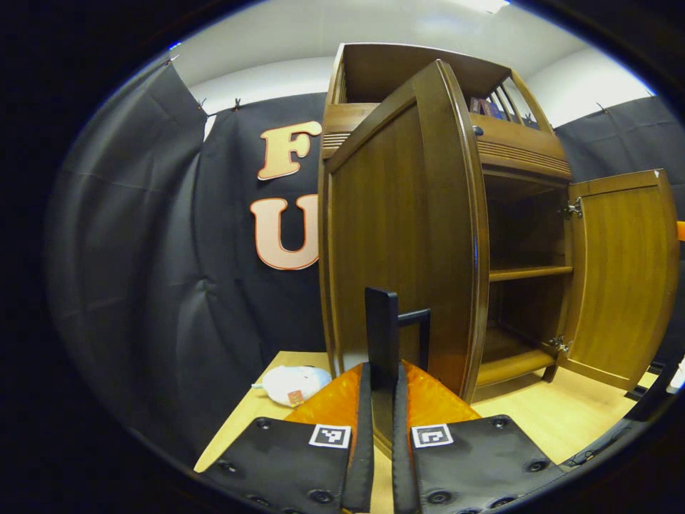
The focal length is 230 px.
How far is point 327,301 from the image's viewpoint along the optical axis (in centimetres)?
39.6

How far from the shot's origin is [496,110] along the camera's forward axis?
51.2 centimetres

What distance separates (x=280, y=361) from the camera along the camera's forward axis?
0.768 meters

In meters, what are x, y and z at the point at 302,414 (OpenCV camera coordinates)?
(-0.021, 0.075, 0.074)

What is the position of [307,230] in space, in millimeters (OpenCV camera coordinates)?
(-130, -111, 835)

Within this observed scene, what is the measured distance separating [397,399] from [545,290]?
0.614m

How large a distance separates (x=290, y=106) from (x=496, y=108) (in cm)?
91.5

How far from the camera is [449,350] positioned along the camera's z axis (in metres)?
0.118

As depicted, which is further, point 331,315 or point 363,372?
point 331,315

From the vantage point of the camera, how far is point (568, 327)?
0.313m

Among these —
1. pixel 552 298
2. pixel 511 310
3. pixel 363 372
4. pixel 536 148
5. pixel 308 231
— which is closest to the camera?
pixel 363 372

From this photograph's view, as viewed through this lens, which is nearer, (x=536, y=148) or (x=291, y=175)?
(x=536, y=148)

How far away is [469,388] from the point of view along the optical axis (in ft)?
0.340

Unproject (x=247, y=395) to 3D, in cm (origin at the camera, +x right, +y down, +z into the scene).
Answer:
(-28.8, 42.9, 49.2)

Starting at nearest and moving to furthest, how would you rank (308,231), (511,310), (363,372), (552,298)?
(363,372) < (552,298) < (511,310) < (308,231)

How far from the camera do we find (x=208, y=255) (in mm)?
842

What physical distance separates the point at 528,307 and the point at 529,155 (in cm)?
50.1

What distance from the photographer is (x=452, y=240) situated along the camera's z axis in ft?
0.392

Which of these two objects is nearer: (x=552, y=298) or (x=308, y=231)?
(x=552, y=298)

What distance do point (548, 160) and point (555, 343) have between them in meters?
0.517

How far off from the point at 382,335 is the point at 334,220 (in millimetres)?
276

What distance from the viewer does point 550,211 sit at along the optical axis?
0.381m

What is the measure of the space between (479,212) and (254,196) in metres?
0.926
